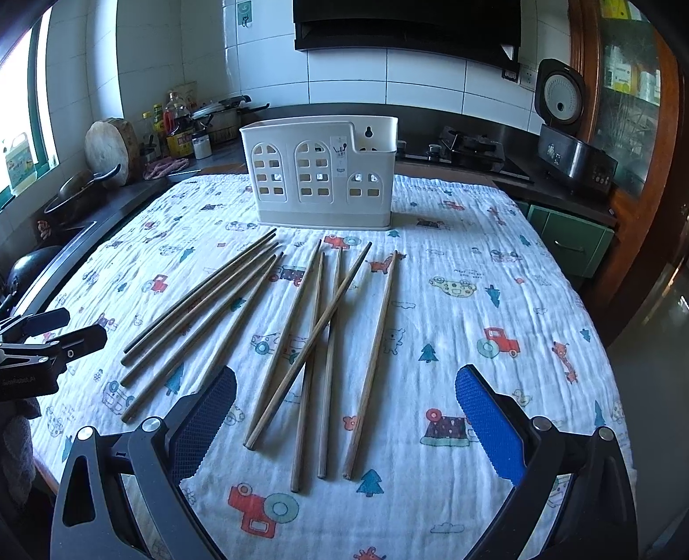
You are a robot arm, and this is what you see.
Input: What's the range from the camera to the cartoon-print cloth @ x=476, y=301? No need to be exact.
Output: 25 centimetres.
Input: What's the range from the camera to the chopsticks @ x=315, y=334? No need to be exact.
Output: 21 centimetres.
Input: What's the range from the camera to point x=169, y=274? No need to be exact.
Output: 29 centimetres.
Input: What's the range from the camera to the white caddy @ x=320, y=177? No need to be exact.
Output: 32 centimetres.
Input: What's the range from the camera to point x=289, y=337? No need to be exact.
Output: 22 centimetres.
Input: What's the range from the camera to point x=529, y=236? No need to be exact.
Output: 36 centimetres.
